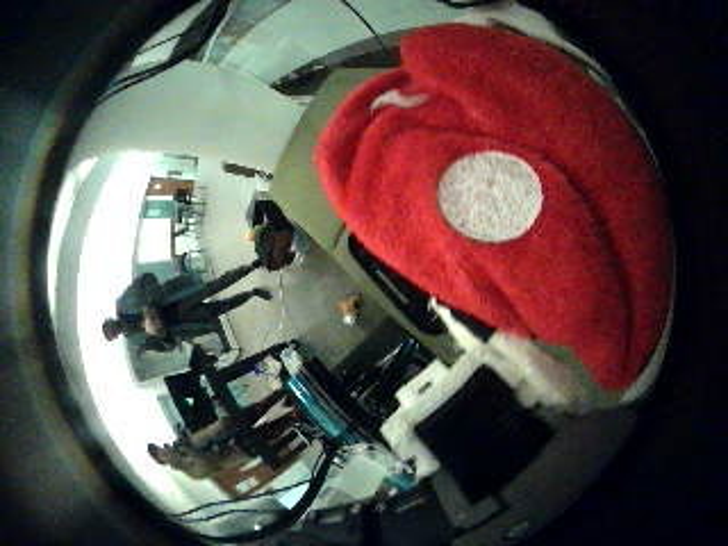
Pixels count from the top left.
Question: Estimate the distance from the camera to the surface at <214, 349>.
Answer: The camera is 8.9 ft from the surface at <214, 349>.

Question: Answer this for the image: the surface at <299, 358> closer to the camera than the surface at <237, 214>? (yes/no)
Answer: Yes

Question: What's the range from the camera to the surface at <251, 340>?
Answer: Around 7.4 ft.

Question: how far away is the surface at <246, 203> from the camera in this shot
Answer: 6.3 ft.

